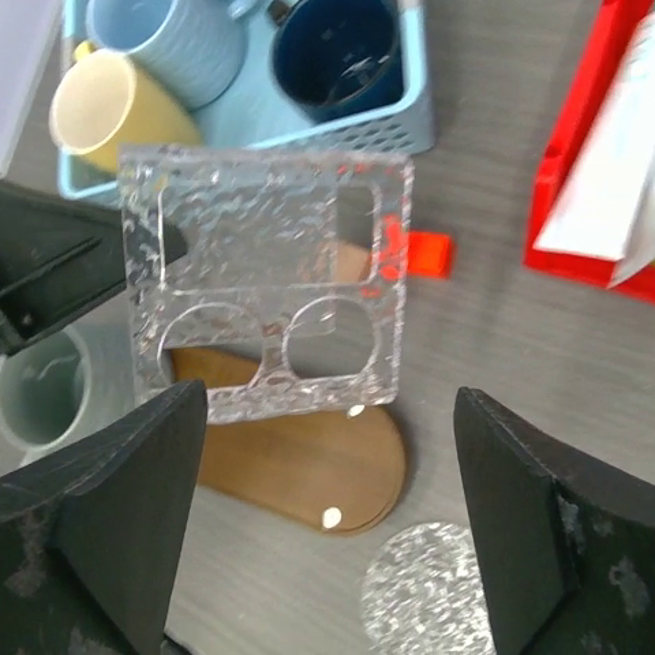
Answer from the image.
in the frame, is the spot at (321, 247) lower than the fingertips Nope.
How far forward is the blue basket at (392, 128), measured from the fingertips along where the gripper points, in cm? Still 26 cm.
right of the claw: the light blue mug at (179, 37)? Nope.
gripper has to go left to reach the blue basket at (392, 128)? Nope.
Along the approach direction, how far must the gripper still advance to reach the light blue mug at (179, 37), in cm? Still 37 cm.
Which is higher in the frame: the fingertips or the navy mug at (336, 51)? In the frame, the navy mug at (336, 51) appears higher than the fingertips.
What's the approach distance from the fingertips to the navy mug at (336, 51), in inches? Approximately 13 in.
